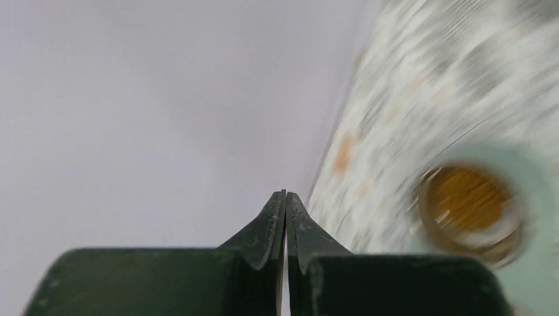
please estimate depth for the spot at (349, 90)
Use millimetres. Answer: The spot at (349, 90) sits about 546 millimetres away.
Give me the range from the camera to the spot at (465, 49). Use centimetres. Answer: 38 centimetres.
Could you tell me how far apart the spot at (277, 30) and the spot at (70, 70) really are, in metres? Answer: I get 0.26 metres.
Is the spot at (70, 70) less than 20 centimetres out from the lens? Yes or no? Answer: No
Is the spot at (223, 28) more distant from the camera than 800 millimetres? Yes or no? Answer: No
